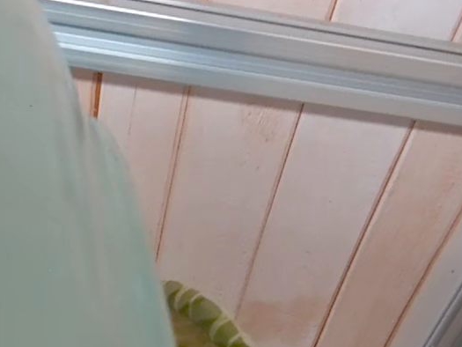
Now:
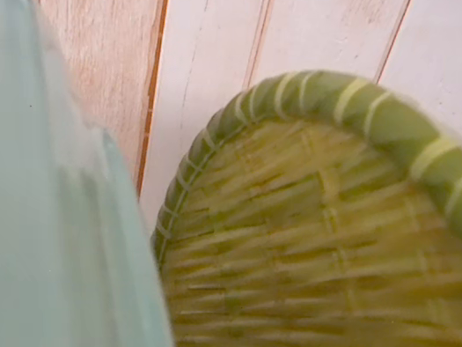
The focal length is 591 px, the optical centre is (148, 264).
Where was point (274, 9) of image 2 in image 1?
[186, 131]
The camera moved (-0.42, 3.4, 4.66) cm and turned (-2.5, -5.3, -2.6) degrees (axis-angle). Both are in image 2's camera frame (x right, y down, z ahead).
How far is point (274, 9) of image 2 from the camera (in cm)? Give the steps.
Match in image 1: (186, 131)
Lens distortion: small, but non-square pixels can throw off triangulation
Depth by eye ≈ 29.7 cm
